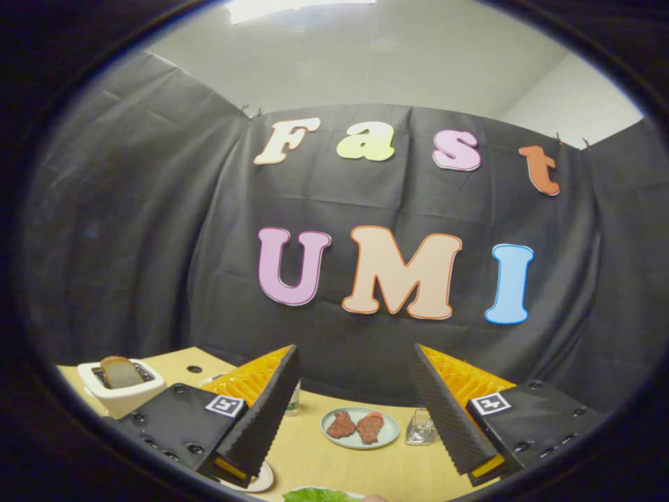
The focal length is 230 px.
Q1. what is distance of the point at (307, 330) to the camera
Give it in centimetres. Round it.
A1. 71

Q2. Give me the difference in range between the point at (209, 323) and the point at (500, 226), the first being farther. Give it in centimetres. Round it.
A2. 27

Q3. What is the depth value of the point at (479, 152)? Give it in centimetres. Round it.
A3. 61

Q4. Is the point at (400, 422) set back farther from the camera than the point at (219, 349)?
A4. No

